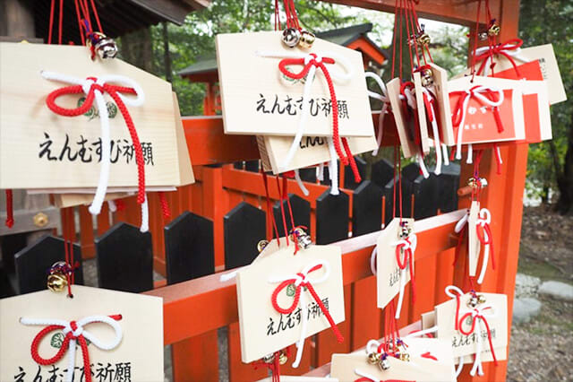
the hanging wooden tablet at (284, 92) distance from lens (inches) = 23
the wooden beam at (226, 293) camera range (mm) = 767
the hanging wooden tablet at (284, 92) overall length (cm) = 15
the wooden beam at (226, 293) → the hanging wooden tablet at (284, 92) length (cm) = 31
